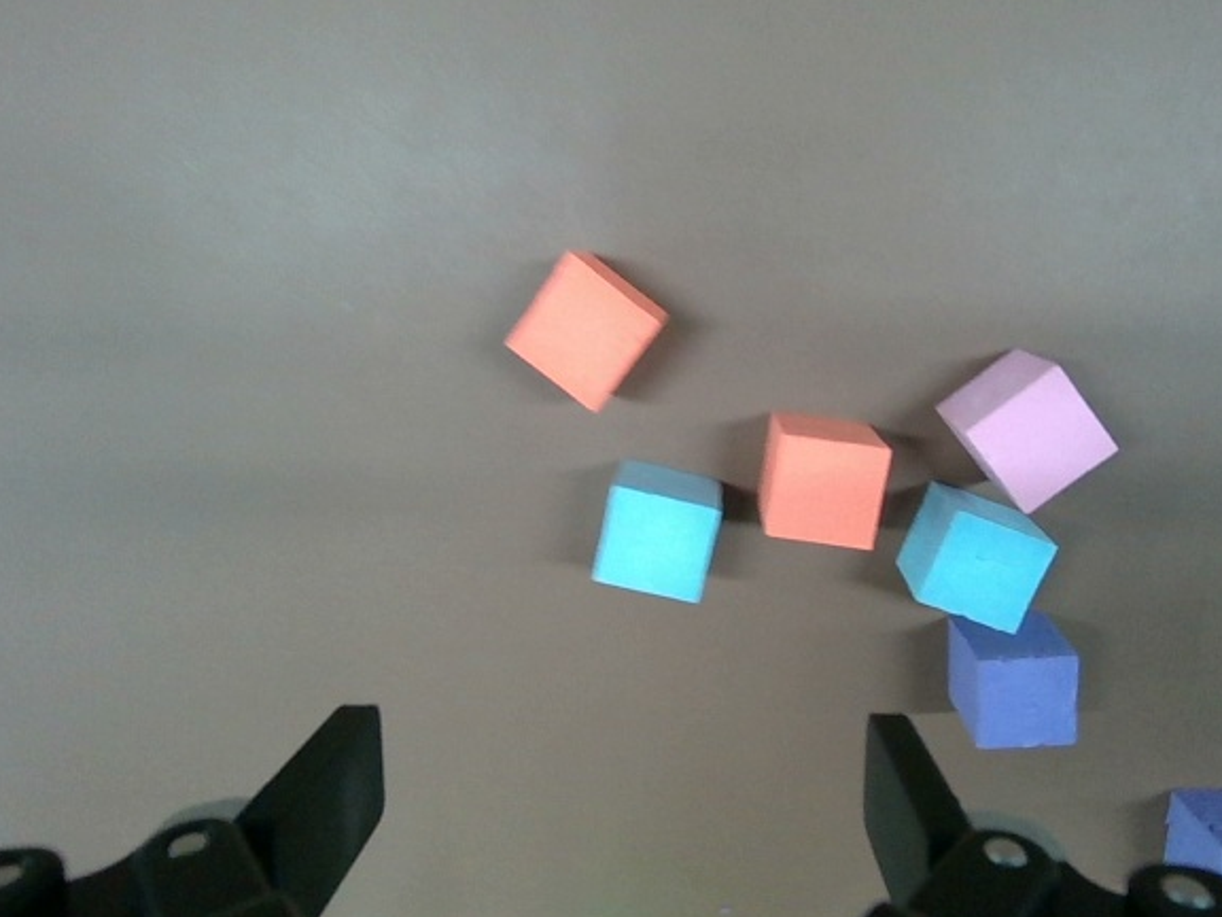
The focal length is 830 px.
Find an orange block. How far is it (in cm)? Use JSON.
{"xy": [588, 327], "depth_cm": 43.9}
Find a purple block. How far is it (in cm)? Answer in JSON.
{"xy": [1021, 419], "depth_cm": 43.8}
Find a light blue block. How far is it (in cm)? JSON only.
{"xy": [662, 510], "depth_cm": 46.2}
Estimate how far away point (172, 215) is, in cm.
49.2
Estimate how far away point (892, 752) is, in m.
0.133
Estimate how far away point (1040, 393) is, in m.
0.435
